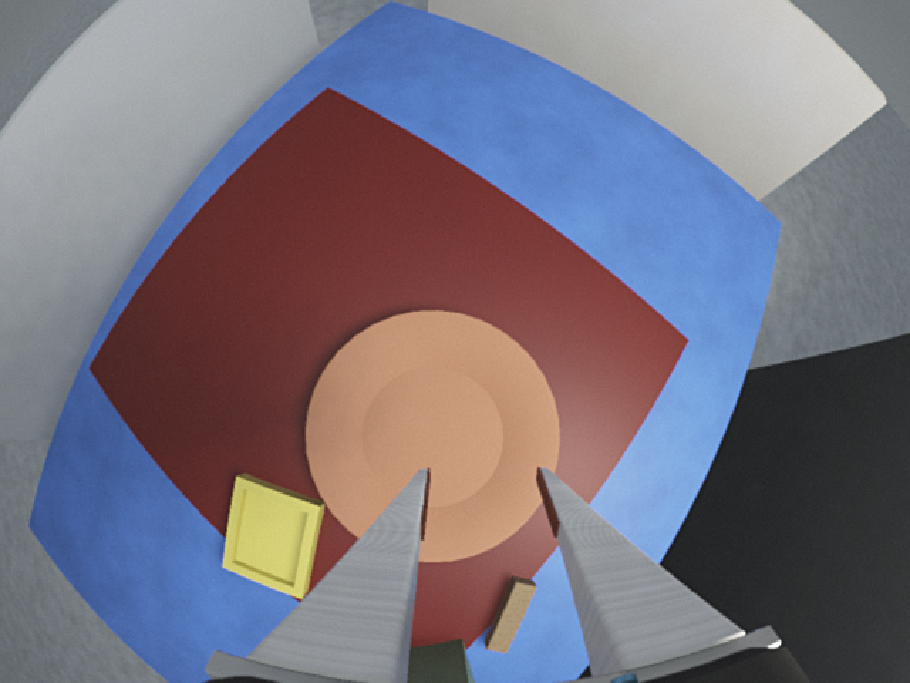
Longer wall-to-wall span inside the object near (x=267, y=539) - 6.5 cm
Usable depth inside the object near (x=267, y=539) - 0.8 cm
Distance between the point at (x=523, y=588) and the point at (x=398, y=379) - 18.6 cm
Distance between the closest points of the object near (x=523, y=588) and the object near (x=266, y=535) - 14.7 cm
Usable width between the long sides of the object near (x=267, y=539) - 5.5 cm
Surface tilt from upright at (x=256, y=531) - 90°
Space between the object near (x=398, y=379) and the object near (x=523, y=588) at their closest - 3.6 cm
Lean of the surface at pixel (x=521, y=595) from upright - 89°
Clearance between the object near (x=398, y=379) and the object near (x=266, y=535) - 0.6 cm
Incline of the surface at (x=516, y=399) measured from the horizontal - 19°
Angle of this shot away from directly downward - 11°
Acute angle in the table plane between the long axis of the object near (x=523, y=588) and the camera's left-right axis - 71°
